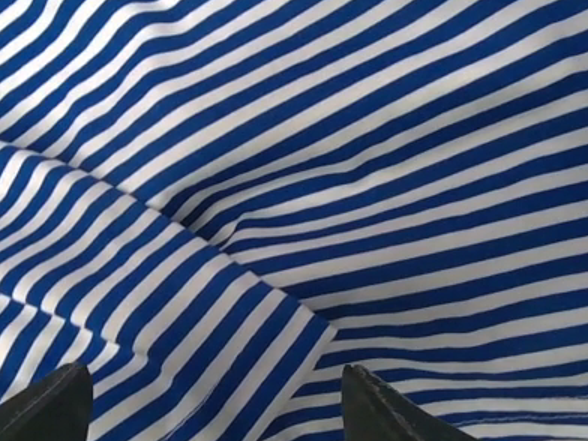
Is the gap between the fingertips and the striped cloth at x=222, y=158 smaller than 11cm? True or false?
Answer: true
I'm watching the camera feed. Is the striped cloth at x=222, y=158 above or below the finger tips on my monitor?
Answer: above
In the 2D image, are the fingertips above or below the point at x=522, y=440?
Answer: above
